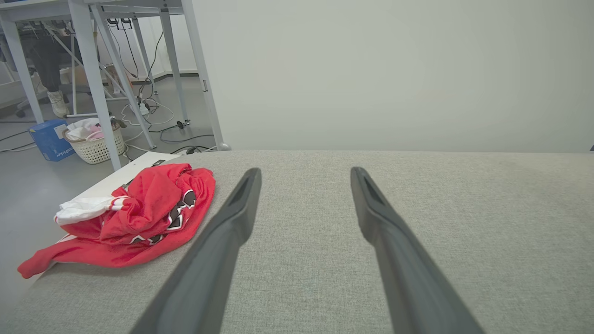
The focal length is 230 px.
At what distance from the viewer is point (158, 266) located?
0.251 m

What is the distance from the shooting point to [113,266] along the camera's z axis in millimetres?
231

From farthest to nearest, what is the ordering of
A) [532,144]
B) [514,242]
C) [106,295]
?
1. [532,144]
2. [514,242]
3. [106,295]

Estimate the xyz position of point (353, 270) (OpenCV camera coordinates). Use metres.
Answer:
(0.061, 0.118, 0.237)

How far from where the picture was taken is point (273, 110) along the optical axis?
0.671m

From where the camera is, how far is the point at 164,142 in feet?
4.437

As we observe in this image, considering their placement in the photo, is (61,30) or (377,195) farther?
(61,30)

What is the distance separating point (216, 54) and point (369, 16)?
396 mm

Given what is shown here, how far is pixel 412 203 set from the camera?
31.3 centimetres

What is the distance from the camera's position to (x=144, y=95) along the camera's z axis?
2.073 meters

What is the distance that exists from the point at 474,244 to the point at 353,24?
500mm

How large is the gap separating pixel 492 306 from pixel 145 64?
2648mm

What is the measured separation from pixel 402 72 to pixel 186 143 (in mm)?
1203

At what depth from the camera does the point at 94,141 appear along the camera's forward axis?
3.575 ft

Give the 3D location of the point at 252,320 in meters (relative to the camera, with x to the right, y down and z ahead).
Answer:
(-0.040, 0.149, 0.203)

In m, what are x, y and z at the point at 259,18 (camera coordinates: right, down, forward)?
(-0.090, -0.345, 0.544)

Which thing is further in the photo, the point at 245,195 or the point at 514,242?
the point at 514,242

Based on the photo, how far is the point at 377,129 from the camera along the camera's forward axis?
65.5 cm

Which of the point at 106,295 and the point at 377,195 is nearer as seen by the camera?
the point at 377,195

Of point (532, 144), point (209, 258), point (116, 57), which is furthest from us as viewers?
point (116, 57)

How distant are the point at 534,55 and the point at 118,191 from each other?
2.968 ft

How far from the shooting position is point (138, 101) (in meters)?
1.916

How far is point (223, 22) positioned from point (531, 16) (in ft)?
2.309
